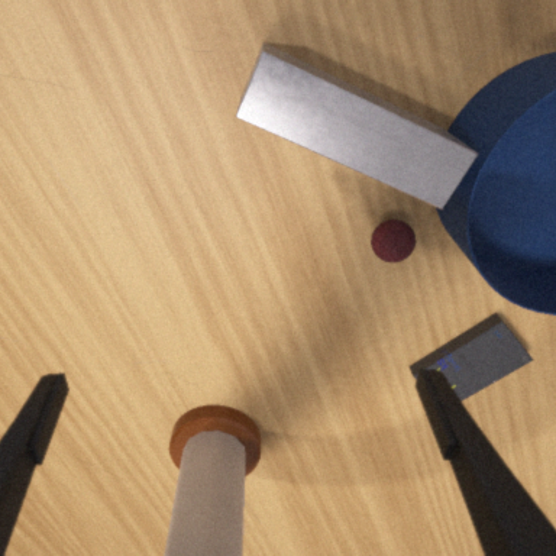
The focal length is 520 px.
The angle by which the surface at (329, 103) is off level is 0°.
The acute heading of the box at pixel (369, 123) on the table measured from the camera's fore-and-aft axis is 63°.
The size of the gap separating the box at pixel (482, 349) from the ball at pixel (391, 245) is 103 mm.
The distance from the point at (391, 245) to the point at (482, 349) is 140 mm.
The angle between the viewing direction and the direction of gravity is 28°.
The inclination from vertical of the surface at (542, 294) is 0°.
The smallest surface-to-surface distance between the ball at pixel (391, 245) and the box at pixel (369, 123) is 32 mm.
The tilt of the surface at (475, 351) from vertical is 90°.
